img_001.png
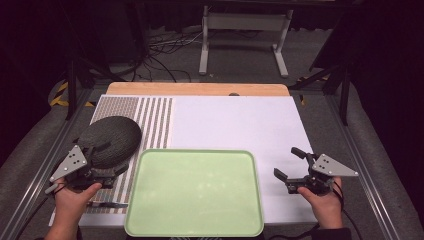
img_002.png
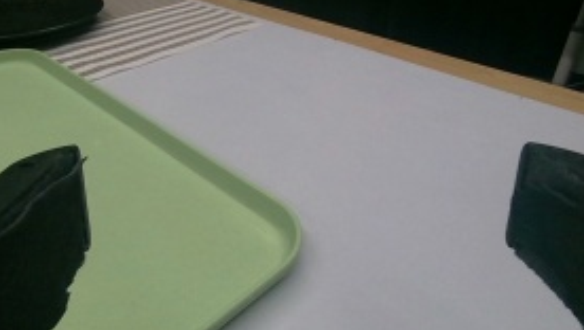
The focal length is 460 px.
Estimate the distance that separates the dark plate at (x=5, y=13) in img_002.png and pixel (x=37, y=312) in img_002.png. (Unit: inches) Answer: 22.4 inches
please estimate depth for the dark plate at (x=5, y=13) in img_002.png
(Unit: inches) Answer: 20.0 inches
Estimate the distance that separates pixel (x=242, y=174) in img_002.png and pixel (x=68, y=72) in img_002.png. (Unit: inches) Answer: 7.8 inches
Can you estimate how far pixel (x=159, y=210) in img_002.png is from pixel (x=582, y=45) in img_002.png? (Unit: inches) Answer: 65.6 inches
